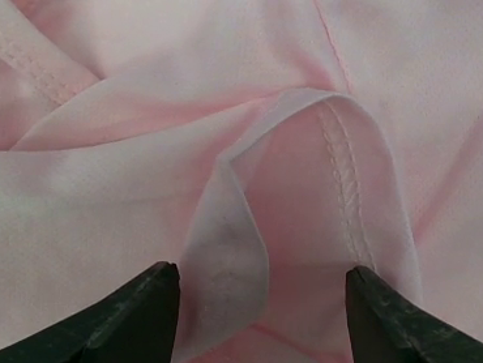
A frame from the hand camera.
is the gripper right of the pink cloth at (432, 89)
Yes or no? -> no
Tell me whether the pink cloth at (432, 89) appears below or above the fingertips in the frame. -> above
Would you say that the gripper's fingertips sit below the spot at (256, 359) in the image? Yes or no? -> no
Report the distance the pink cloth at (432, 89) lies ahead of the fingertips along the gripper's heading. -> 30 mm
